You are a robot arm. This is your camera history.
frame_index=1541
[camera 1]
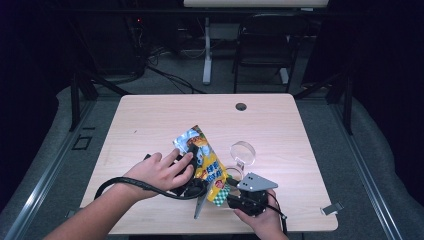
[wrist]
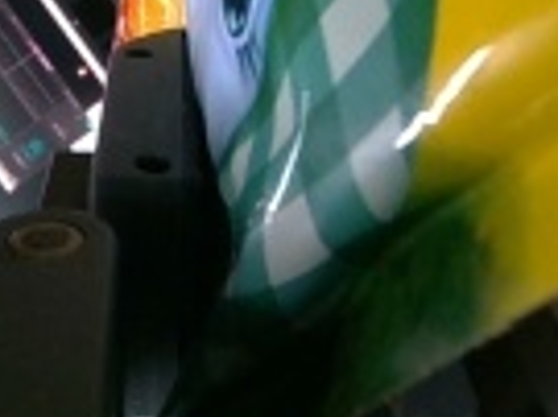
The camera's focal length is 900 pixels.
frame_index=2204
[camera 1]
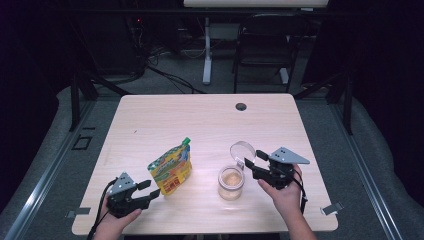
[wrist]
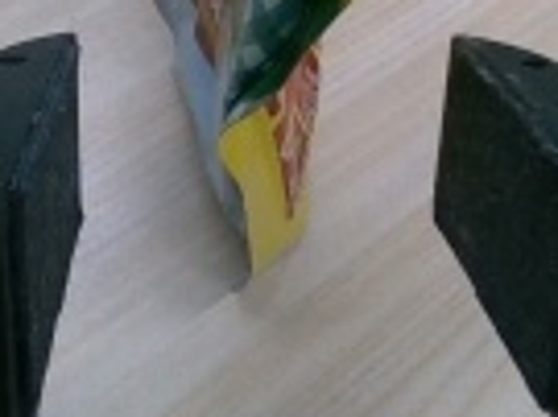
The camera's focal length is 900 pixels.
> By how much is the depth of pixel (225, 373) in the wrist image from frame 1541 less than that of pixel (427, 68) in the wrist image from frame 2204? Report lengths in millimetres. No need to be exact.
125 mm
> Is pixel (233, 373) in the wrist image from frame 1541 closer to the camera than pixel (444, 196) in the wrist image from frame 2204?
yep
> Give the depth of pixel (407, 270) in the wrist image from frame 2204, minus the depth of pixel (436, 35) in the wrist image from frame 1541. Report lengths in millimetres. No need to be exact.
121 mm
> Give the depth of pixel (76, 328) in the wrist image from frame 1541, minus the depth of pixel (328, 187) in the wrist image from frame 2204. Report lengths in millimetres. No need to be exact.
-121 mm
